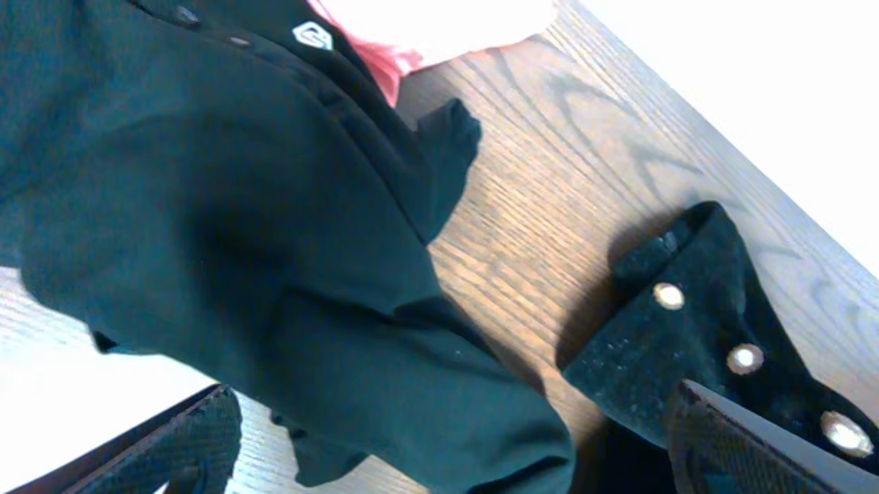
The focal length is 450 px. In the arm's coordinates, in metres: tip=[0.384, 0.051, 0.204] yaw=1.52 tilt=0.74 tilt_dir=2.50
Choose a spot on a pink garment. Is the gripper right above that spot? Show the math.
Pink garment: at (407, 34)
Where the gripper would land: (308, 349)
Gap right in the picture: about 0.069 m
Gap up in the picture: about 0.222 m
Picture right, in the arm's axes = (cos(yaw), sin(yaw)) = (cos(1.52), sin(1.52)) = (0.051, 0.999)
Picture up, in the arm's axes = (-sin(yaw), cos(yaw)) = (-0.999, 0.051)
Move = gap right * picture right + gap up * picture up = 0.069 * (0.051, 0.999) + 0.222 * (-0.999, 0.051) = (-0.218, 0.080) m
New position = tip + move = (0.384, 0.051) + (-0.218, 0.080) = (0.166, 0.131) m
Length of the move = sqrt((-0.218)^2 + 0.080^2) = 0.232 m
Lined up (within 0.02 m)? 0.232 >= 0.02, so no
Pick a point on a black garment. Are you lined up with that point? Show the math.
Black garment: at (230, 198)
Where the gripper would land: (308, 349)
Gap right in the picture: about -0.041 m
Gap up in the picture: about 0.069 m
Picture right, in the arm's axes = (cos(yaw), sin(yaw)) = (cos(1.52), sin(1.52)) = (0.051, 0.999)
Picture up, in the arm's axes = (-sin(yaw), cos(yaw)) = (-0.999, 0.051)
Move = gap right * picture right + gap up * picture up = -0.041 * (0.051, 0.999) + 0.069 * (-0.999, 0.051) = (-0.071, -0.037) m
New position = tip + move = (0.384, 0.051) + (-0.071, -0.037) = (0.313, 0.014) m
Length of the move = sqrt((-0.071)^2 + (-0.037)^2) = 0.080 m
Lined up (within 0.02 m)? 0.080 >= 0.02, so no
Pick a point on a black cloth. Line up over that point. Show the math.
Black cloth: at (657, 347)
Where the gripper would land: (308, 349)
Gap right in the picture: about 0.289 m
Gap up in the picture: about -0.009 m
Picture right, in the arm's axes = (cos(yaw), sin(yaw)) = (cos(1.52), sin(1.52)) = (0.051, 0.999)
Picture up, in the arm's axes = (-sin(yaw), cos(yaw)) = (-0.999, 0.051)
Move = gap right * picture right + gap up * picture up = 0.289 * (0.051, 0.999) + (-0.009) * (-0.999, 0.051) = (0.024, 0.288) m
New position = tip + move = (0.384, 0.051) + (0.024, 0.288) = (0.408, 0.339) m
Length of the move = sqrt(0.024^2 + 0.288^2) = 0.289 m
Lined up before the move (within 0.02 m)? 0.289 >= 0.02, so no
